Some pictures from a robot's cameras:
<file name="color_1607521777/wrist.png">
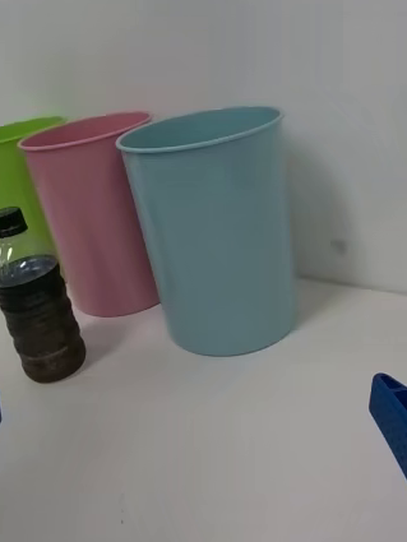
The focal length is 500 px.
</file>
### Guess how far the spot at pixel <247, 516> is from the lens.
353 millimetres

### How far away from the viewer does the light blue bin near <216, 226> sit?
451 millimetres

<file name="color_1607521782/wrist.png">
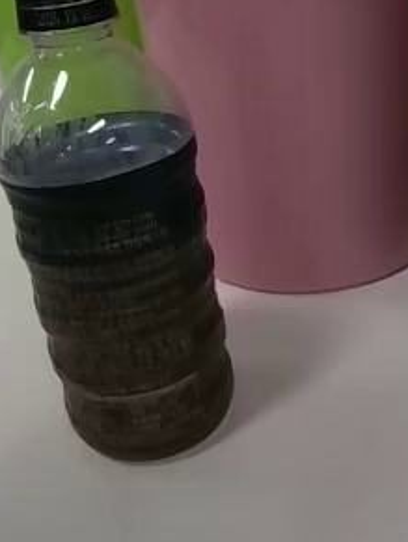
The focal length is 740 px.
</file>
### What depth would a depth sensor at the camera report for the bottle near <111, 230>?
237 millimetres

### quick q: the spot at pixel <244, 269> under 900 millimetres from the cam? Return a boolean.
true

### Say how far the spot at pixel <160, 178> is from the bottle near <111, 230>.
23 millimetres

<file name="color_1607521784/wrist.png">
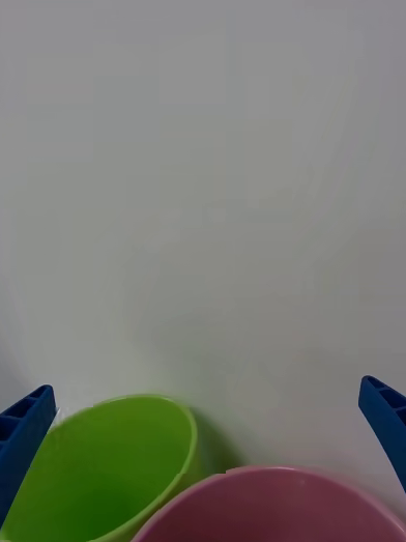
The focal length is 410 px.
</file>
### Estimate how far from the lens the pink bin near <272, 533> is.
269 millimetres

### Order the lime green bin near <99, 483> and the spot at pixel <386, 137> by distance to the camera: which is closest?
the spot at pixel <386, 137>

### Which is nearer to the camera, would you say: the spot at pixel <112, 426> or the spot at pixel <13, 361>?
the spot at pixel <112, 426>

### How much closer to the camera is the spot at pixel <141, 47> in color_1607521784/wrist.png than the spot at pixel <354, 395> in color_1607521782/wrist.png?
49 millimetres

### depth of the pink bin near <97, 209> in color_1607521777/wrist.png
561 millimetres

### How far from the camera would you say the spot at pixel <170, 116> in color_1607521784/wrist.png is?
255 millimetres

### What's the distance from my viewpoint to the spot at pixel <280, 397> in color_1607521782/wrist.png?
308 millimetres

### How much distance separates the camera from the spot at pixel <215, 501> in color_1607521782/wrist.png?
265 millimetres

